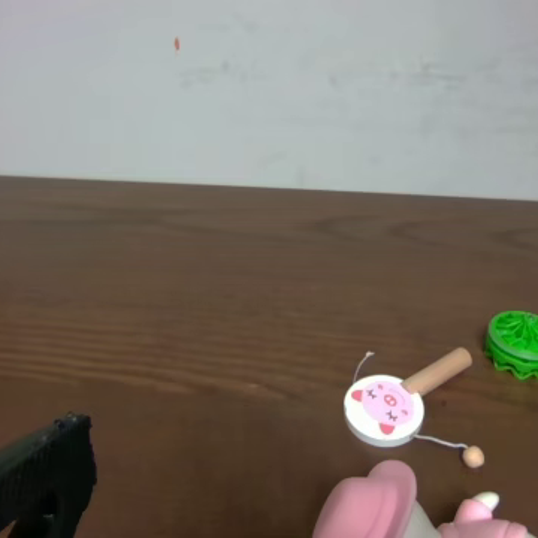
Towing the pink toy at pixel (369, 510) and the green disc away from the lens together, is the green disc the trailing one?

No.

If I tell the robot to shift its gripper rightward in the camera frame, will that help it reach the green disc?

Yes.

Which direction, left or right as seen by the camera, moves the pink toy horizontally farther from the green disc?

Left.

If the camera rolled a full turn around its lens axis, which side of the image would the pink toy be on, left or right?

Right.

